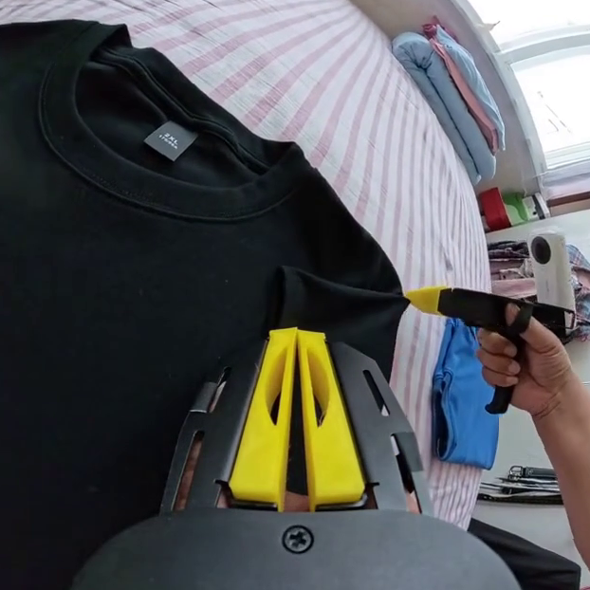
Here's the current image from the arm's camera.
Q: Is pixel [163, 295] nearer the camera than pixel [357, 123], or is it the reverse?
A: Pixel [163, 295]
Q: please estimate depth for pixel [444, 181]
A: 53cm
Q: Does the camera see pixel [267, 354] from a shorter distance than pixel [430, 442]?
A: Yep
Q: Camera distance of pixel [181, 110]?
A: 14cm
